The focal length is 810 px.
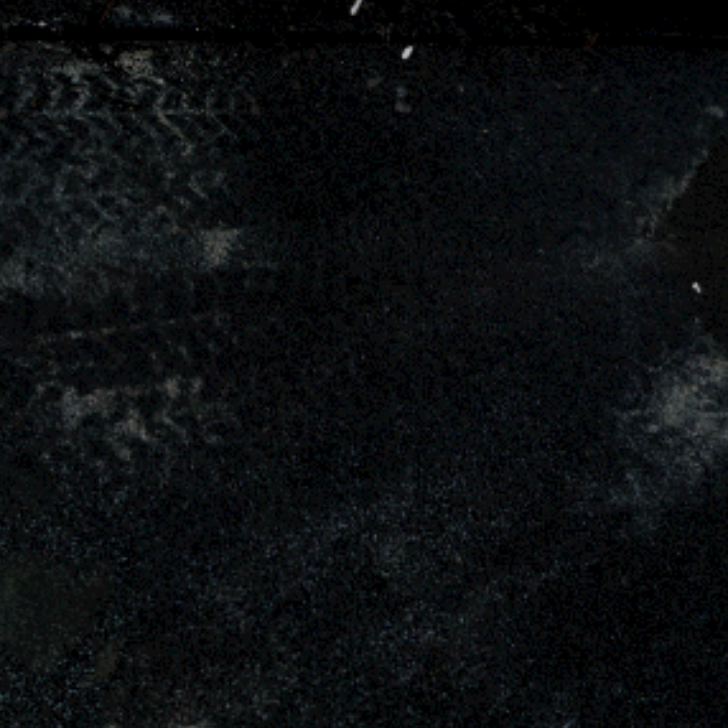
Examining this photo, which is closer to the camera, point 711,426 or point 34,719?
point 34,719

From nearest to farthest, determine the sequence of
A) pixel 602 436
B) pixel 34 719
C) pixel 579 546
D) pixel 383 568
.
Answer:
pixel 34 719 → pixel 383 568 → pixel 579 546 → pixel 602 436

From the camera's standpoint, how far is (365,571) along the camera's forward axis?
291 centimetres

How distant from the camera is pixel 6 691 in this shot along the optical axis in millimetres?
2478

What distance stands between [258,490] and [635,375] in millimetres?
1860

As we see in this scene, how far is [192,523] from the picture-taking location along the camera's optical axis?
2.88 m

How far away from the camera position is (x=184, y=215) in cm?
362

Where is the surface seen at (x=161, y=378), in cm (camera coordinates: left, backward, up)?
(71, -317, -7)

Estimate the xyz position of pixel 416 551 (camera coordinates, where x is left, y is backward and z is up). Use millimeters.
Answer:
(-204, -2994, -707)

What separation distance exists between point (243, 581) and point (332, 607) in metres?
0.31

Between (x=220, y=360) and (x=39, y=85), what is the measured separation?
1.47m

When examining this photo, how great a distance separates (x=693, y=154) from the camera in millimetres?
4824

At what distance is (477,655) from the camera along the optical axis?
111 inches

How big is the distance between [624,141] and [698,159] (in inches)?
20.2

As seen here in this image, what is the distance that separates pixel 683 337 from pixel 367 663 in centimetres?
233

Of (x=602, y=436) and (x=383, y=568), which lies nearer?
(x=383, y=568)

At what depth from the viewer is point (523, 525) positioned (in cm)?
315

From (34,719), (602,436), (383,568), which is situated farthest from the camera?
(602,436)

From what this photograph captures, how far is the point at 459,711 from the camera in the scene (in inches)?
106

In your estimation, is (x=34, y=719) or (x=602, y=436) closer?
(x=34, y=719)

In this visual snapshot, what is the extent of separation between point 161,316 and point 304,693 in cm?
152

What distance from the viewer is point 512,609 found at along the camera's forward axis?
2940 millimetres

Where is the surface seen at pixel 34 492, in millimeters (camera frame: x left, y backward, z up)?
(1041, -2831, -438)
